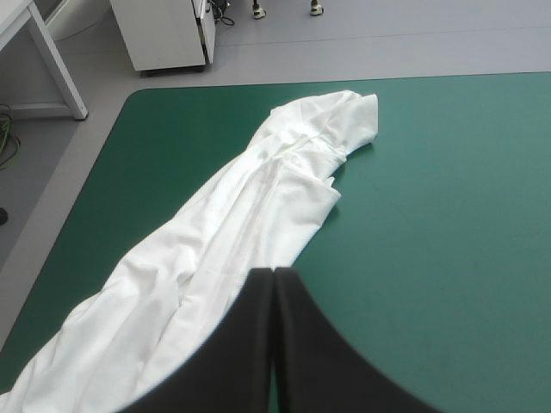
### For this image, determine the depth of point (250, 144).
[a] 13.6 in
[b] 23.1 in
[b] 23.1 in

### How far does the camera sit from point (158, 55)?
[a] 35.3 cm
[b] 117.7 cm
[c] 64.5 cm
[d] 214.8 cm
[d] 214.8 cm

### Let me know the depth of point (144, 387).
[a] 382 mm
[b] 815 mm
[a] 382 mm

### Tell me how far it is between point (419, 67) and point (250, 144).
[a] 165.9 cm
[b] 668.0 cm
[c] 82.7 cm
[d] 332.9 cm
[a] 165.9 cm

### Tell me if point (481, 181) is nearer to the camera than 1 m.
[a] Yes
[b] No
[a] Yes

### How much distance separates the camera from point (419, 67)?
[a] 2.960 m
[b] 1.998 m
[b] 1.998 m

